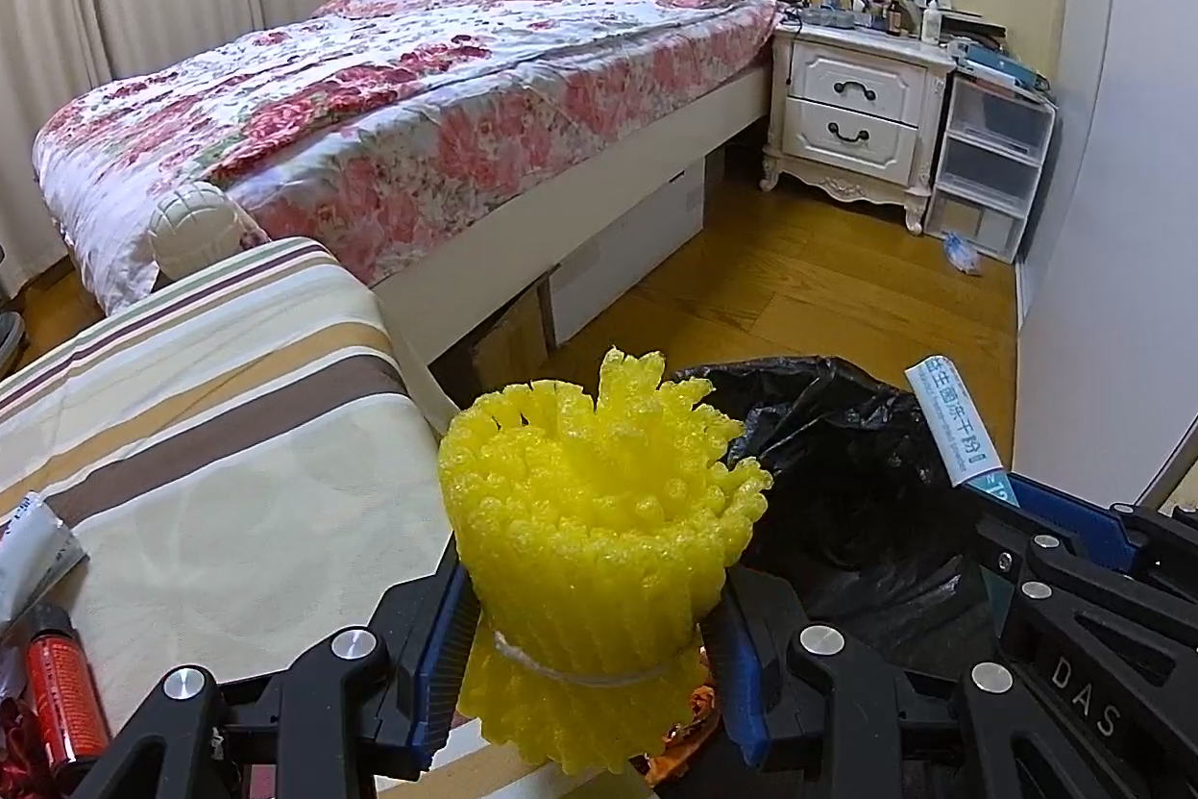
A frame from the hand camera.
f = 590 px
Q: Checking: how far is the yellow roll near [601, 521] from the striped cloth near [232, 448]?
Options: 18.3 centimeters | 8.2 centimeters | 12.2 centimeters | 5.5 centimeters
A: 18.3 centimeters
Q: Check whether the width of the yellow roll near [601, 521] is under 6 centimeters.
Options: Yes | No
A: Yes
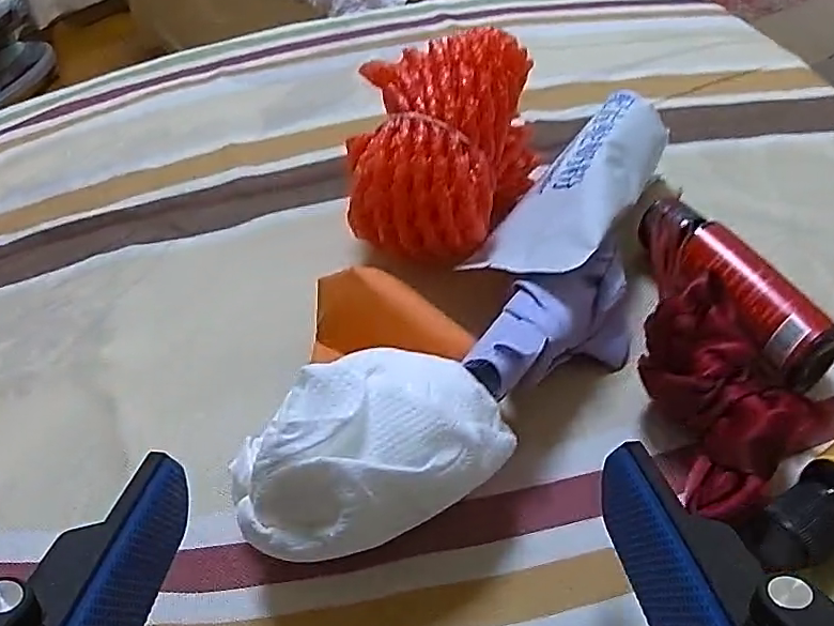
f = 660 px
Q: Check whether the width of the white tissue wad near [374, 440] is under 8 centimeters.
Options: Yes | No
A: Yes
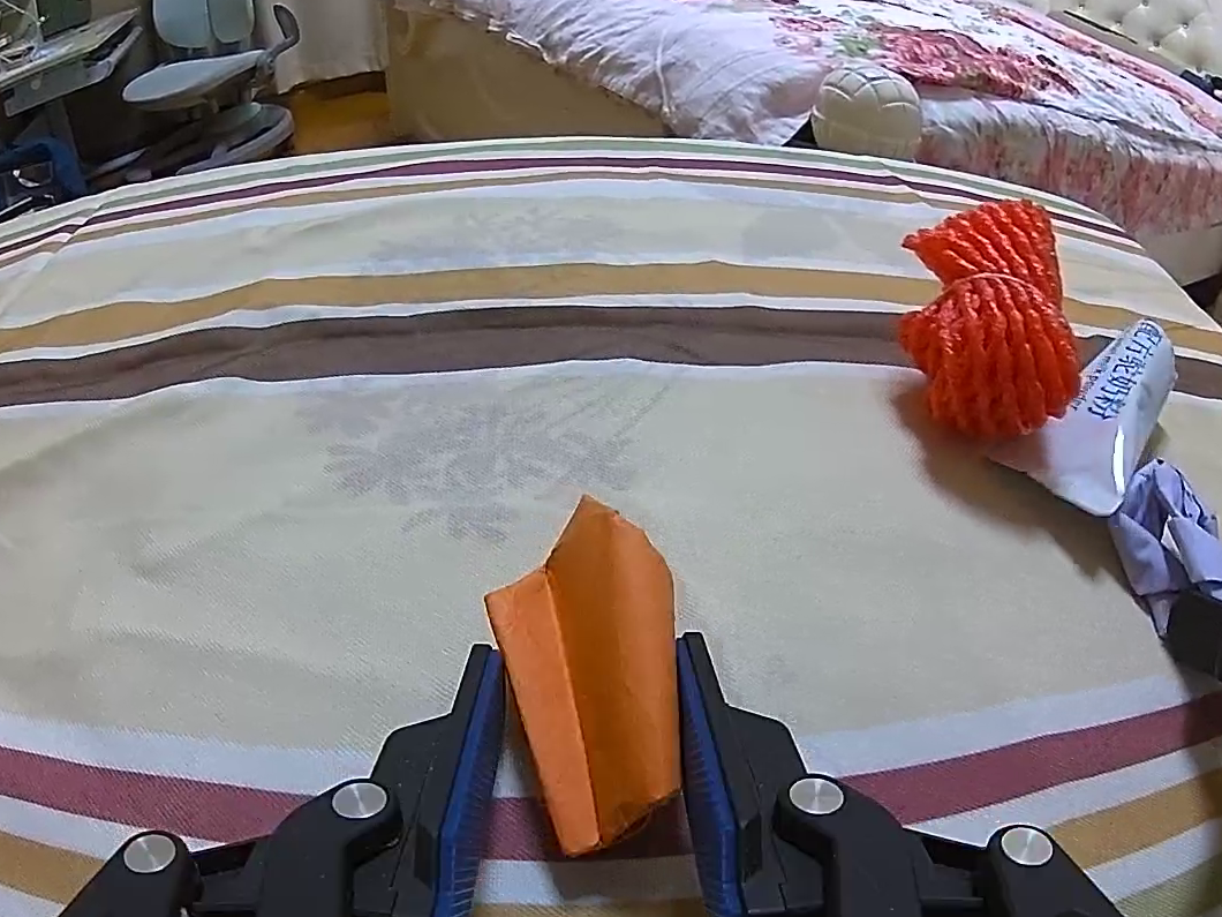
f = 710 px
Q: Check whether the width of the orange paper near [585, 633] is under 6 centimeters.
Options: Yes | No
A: Yes
